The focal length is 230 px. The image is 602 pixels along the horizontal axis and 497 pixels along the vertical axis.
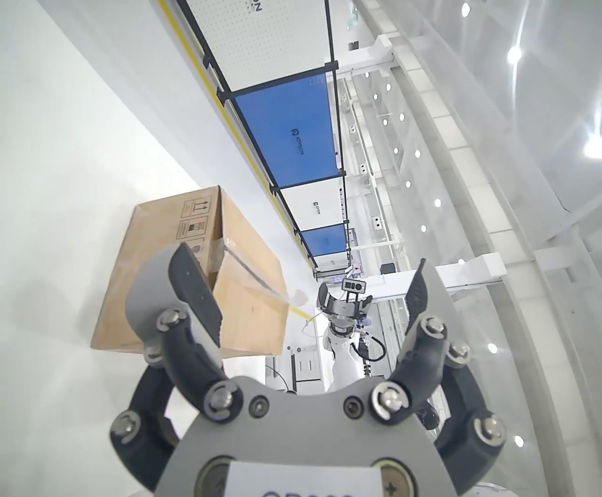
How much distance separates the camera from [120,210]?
0.349 metres

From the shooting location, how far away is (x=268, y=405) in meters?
0.060

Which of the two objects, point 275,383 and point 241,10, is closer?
point 241,10

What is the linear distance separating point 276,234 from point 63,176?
3178 millimetres

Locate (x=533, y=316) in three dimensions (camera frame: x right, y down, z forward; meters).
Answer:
(4.417, 1.345, 4.100)

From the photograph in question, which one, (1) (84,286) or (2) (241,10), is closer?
(1) (84,286)

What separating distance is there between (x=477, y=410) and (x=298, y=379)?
11.105 feet

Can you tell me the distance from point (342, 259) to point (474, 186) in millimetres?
3401

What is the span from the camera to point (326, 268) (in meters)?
6.316

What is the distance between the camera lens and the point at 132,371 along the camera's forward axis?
324 mm

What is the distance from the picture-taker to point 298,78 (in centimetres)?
207.6

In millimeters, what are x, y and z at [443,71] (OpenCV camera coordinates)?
(3347, -4368, 5239)

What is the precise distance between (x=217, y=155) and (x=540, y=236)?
18.436 ft

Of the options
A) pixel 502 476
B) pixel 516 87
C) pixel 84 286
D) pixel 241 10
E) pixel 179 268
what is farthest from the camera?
pixel 502 476

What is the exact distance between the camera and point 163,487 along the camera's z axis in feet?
0.145

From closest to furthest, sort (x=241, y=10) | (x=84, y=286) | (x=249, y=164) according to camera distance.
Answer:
(x=84, y=286) < (x=241, y=10) < (x=249, y=164)

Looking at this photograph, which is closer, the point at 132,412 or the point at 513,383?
the point at 132,412

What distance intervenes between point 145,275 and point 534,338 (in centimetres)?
613.8

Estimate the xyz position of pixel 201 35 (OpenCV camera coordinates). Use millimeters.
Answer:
(-866, -1743, 1724)

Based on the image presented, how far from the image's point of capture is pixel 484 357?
518.5cm

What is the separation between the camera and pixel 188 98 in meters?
1.640

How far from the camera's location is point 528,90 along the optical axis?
349.6 centimetres

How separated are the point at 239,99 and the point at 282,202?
1.800 m
